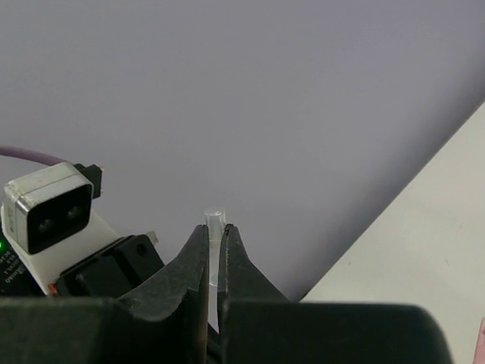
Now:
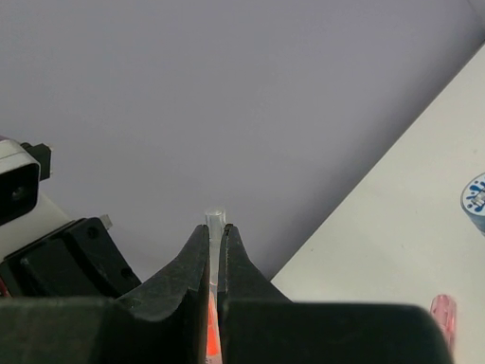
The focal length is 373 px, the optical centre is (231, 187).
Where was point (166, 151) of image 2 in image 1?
[203, 164]
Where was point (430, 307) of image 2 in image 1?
[479, 327]
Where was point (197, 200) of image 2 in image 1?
[233, 213]
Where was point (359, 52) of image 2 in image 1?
[397, 64]
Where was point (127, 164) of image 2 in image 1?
[166, 178]
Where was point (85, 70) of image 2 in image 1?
[128, 88]
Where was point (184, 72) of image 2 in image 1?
[221, 88]
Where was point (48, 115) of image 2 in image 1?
[93, 131]
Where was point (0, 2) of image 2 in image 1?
[51, 26]
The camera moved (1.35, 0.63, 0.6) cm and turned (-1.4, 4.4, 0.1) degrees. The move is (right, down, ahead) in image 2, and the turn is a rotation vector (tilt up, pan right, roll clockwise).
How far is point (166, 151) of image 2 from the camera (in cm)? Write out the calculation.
Match in image 1: (203, 164)
Lens distortion: small
Corrected for the turn = (203, 164) rotated by (1.4, -4.4, -0.1) degrees = (174, 155)
Disparity in x = 174 - 166 = 8 px, too small to triangulate
Depth by eye ≈ 60.8 cm
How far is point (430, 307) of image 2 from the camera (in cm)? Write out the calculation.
Match in image 1: (479, 327)
Lens distortion: small
Corrected for the turn = (479, 327) rotated by (1.4, -4.4, -0.1) degrees = (438, 310)
Disparity in x = 438 - 430 = 8 px, too small to triangulate
Depth by eye ≈ 41.2 cm
